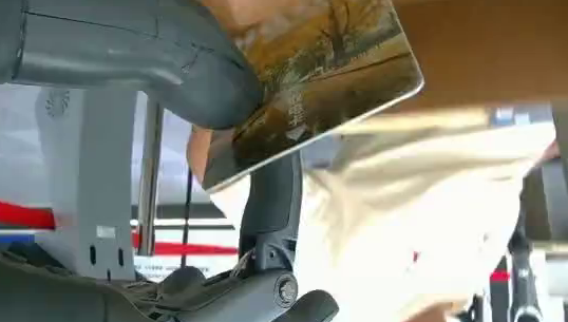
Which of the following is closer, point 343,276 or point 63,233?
point 343,276

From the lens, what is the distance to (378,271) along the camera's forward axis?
0.772 m

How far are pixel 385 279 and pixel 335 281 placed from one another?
0.289 feet

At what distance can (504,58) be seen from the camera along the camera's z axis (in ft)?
0.745

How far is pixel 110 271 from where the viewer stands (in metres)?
1.137

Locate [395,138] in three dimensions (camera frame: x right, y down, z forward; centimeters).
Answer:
(18.0, -3.5, 77.5)

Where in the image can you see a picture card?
(314, 70)

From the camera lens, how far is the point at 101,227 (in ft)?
3.750

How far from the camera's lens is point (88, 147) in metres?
1.152

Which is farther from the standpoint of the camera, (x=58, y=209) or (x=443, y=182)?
(x=58, y=209)

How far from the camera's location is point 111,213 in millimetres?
1179

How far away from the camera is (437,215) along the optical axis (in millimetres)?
786

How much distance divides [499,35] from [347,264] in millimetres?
573

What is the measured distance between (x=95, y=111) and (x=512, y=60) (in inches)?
45.25

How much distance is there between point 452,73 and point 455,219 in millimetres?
624

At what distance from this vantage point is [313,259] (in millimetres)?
759

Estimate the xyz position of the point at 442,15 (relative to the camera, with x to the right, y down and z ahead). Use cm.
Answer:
(7.9, -7.3, 24.3)
